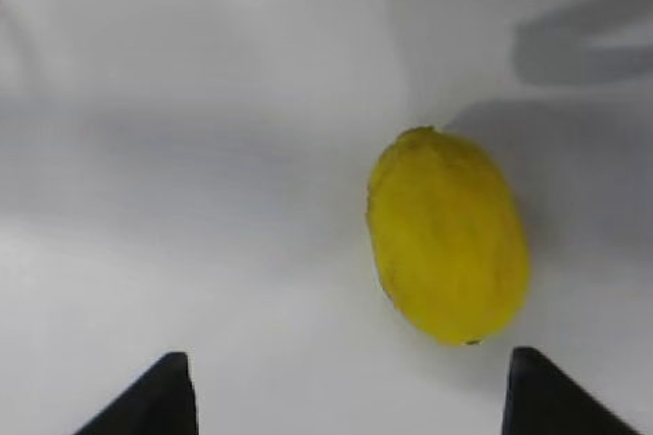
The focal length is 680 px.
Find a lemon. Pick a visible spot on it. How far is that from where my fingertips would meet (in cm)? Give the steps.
Where the fingertips would meet: at (346, 396), depth: about 12.1 cm
Lemon: at (452, 258), depth: about 20.0 cm
Forward = object depth - fingertip depth = 20.0 - 12.1 = 7.9 cm
Right of the fingertips: about 3.1 cm
Down from the fingertips: about -2.4 cm
Total distance = sqrt(forward^2 + right^2 + down^2) = sqrt(7.9^2 + 3.1^2 + (-2.4)^2) = 8.8 cm
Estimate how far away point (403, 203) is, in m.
0.207
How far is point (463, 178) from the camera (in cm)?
20.6
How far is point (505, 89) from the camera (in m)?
0.257
